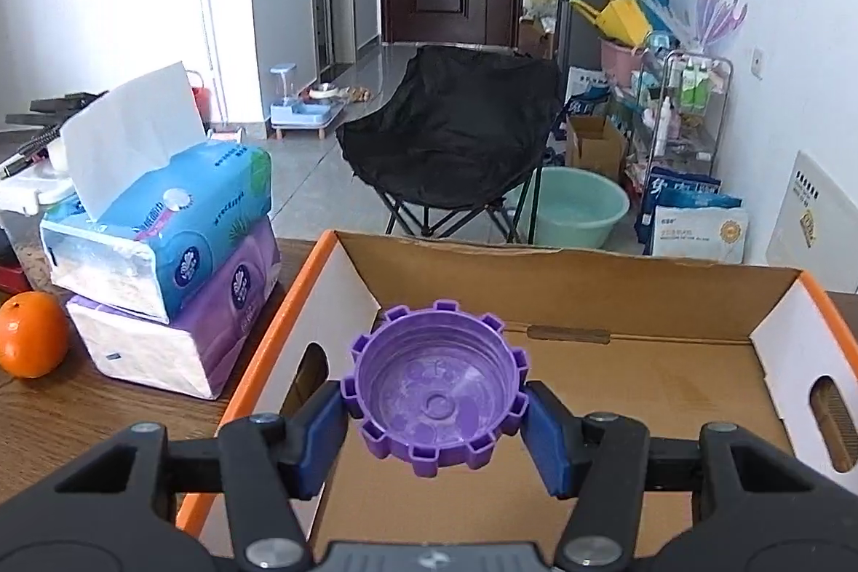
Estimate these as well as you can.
Question: Given the box at column 594, row 141, is the purple cap at column 437, row 384 left or right of it in the image?
Answer: left

Question: does moving the box at column 594, row 141 to the purple cap at column 437, row 384 mean bringing it closer to the camera or farther from the camera?
Answer: closer

Question: Looking at the gripper camera image, is the purple cap at column 437, row 384 narrower than 0.08m? Yes or no?
Answer: Yes

Question: Quick one: in the image, is the box at column 594, row 141 down or up from the purple cap at column 437, row 384?
Answer: up

